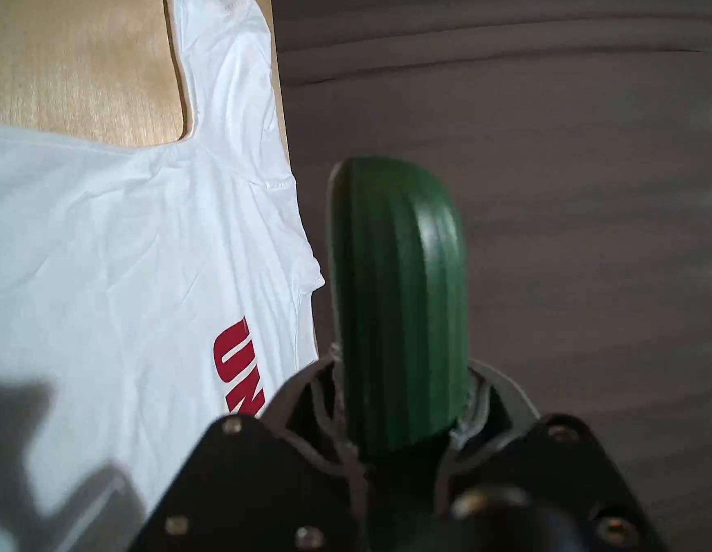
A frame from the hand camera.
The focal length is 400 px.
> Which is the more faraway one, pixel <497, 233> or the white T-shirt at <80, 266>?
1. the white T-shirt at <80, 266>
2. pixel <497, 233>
2
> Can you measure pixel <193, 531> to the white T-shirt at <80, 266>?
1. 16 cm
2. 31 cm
1
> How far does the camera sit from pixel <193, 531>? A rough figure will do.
6 cm
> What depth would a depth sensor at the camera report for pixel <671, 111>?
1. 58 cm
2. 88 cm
2
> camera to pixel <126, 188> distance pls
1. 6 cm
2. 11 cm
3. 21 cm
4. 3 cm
3
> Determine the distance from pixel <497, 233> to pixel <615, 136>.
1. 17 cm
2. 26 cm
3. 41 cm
3
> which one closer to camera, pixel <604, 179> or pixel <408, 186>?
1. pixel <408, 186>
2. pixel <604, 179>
1
